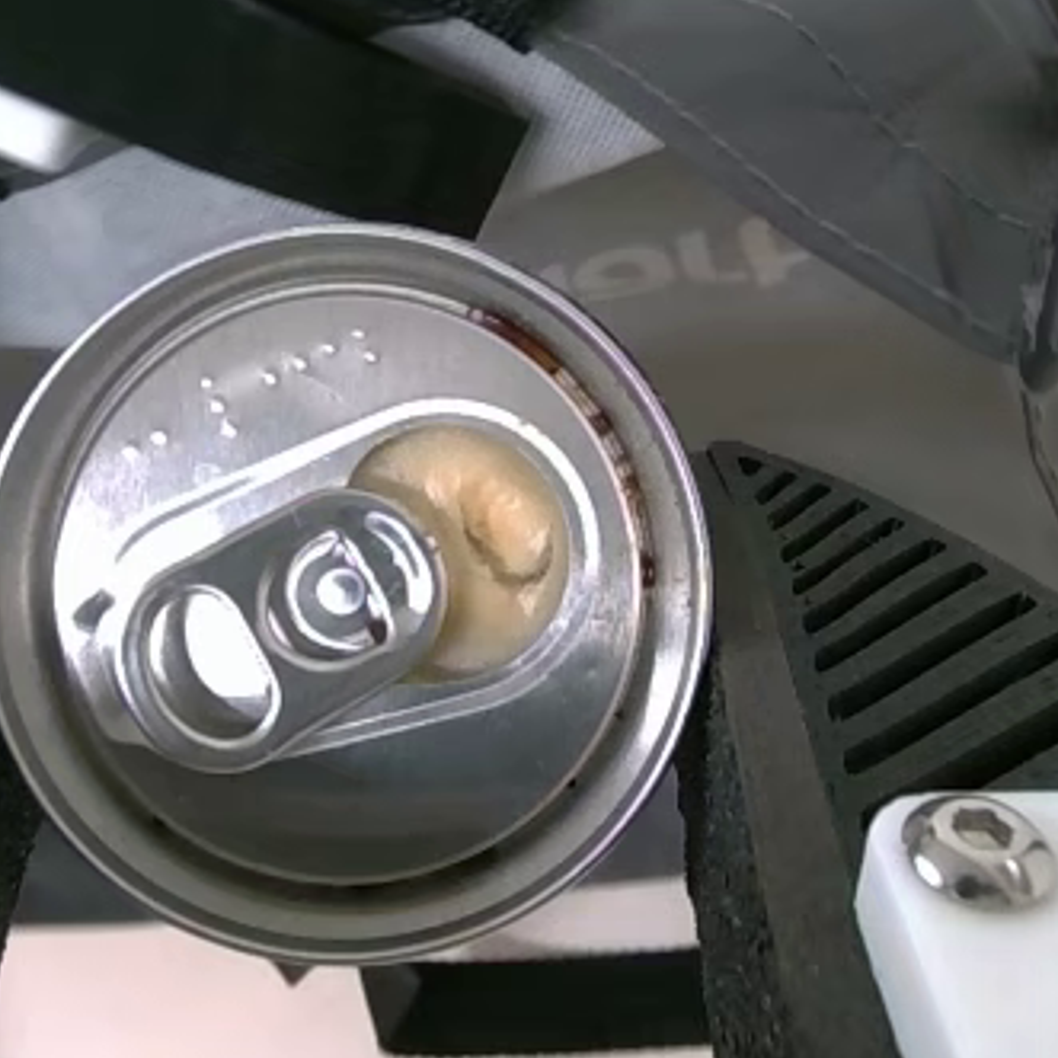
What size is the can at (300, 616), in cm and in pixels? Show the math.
Physical size ≈ 5.3 cm
Edge pixels: (17, 758), (669, 432)
Apparent size = √((669 - 17)² + (758 - 432)²) = 729 px
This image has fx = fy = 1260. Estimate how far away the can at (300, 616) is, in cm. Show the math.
Depth = focal length × physical size / apparent size = 1260 × 5.3 / 729 = 9.2 cm
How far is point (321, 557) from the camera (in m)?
0.090
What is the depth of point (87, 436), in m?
0.096
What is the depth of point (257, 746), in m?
0.089
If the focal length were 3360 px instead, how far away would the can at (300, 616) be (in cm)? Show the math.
Depth = focal length × physical size / apparent size = 3360 × 5.3 / 729 = 24.4 cm
